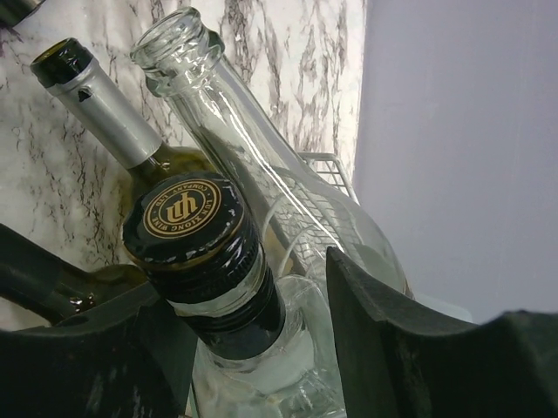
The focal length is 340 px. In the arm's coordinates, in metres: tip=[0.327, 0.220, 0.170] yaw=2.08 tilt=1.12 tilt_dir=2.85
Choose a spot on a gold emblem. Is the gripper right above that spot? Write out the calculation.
Gold emblem: at (187, 205)
Where the gripper would land: (87, 218)
Error right in the picture: about -0.057 m (as if seen from straight overhead; perspective puts the point's pixel right of the landing spot)
Error up in the picture: about 0.033 m
Picture right, in the arm's axes = (cos(yaw), sin(yaw)) = (cos(2.08), sin(2.08)) = (-0.487, 0.873)
Picture up, in the arm's axes = (-sin(yaw), cos(yaw)) = (-0.873, -0.487)
Move = error right * picture right + error up * picture up = -0.057 * (-0.487, 0.873) + 0.033 * (-0.873, -0.487) = (-0.001, -0.066) m
Goal = tip + move = (0.327, 0.220) + (-0.001, -0.066) = (0.326, 0.154) m
Length of the move = sqrt((-0.001)^2 + (-0.066)^2) = 0.066 m
Lined up (within 0.02 m)? 0.066 >= 0.02, so no
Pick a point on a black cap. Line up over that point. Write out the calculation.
Black cap: at (66, 58)
Where the gripper would land: (87, 218)
Error right in the picture: about -0.028 m
Error up in the picture: about 0.091 m
Picture right, in the arm's axes = (cos(yaw), sin(yaw)) = (cos(2.08), sin(2.08)) = (-0.487, 0.873)
Picture up, in the arm's axes = (-sin(yaw), cos(yaw)) = (-0.873, -0.487)
Move = error right * picture right + error up * picture up = -0.028 * (-0.487, 0.873) + 0.091 * (-0.873, -0.487) = (-0.066, -0.069) m
Goal = tip + move = (0.327, 0.220) + (-0.066, -0.069) = (0.261, 0.151) m
Length of the move = sqrt((-0.066)^2 + (-0.069)^2) = 0.095 m
Lined up before moving (within 0.02 m)? 0.095 >= 0.02, so no
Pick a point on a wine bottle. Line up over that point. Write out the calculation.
Wine bottle: at (39, 282)
Where the gripper would land: (87, 218)
Error right in the picture: about -0.053 m
Error up in the picture: about -0.016 m
Picture right, in the arm's axes = (cos(yaw), sin(yaw)) = (cos(2.08), sin(2.08)) = (-0.487, 0.873)
Picture up, in the arm's axes = (-sin(yaw), cos(yaw)) = (-0.873, -0.487)
Move = error right * picture right + error up * picture up = -0.053 * (-0.487, 0.873) + (-0.016) * (-0.873, -0.487) = (0.040, -0.038) m
Goal = tip + move = (0.327, 0.220) + (0.040, -0.038) = (0.367, 0.182) m
Length of the move = sqrt(0.040^2 + (-0.038)^2) = 0.055 m
Lined up before moving (within 0.02 m)? 0.055 >= 0.02, so no
